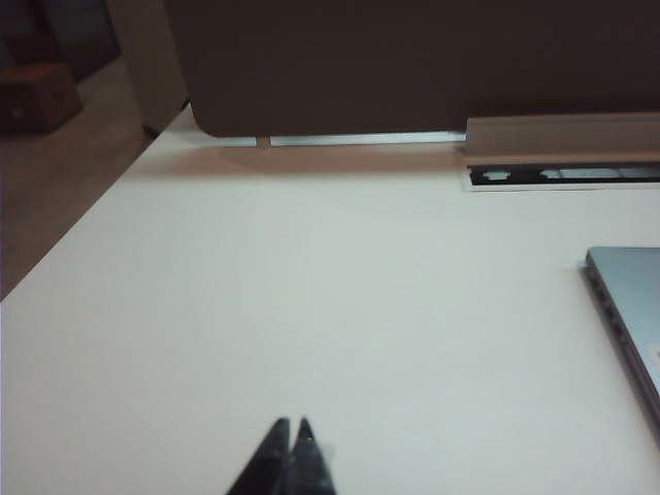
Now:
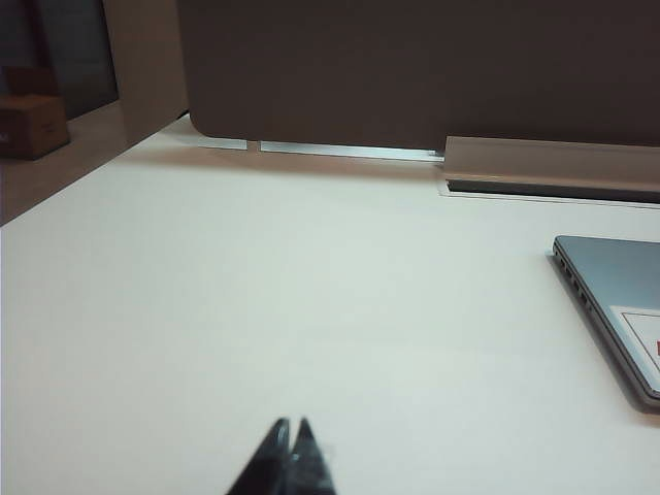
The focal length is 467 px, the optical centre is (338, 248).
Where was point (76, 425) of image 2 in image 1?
out of view
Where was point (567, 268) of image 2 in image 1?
[601, 290]
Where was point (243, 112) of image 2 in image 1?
[248, 109]
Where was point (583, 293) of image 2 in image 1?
[617, 324]
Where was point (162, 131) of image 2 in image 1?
[169, 128]
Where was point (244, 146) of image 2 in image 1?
[254, 143]
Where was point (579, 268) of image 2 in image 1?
[612, 292]
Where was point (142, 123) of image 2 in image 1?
[150, 85]
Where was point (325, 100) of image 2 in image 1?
[332, 89]
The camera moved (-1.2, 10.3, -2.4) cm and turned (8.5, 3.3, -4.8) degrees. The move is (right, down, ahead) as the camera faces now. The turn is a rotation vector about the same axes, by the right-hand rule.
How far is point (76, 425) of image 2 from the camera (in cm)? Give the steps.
Match in image 1: out of view, so can't triangulate
Estimated depth ≈ 29.0 cm
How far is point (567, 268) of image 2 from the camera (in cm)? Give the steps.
Match in image 1: (601, 290)
Lens distortion: small
Without the rotation = (601, 290) rotated by (-8.5, -3.3, 4.8) degrees = (566, 380)
Disparity in y = 380 - 268 = 112 px
Pixels from centre = 380 - 248 = 132 px
Depth = (focal length · move down - pixels from centre · move ahead) / disparity = (467 · 10.3 - 132 · (-2.4)) / 112 = (4810.1 - (-316.8)) / 112 = 5126.9 / 112 = 45.8 cm
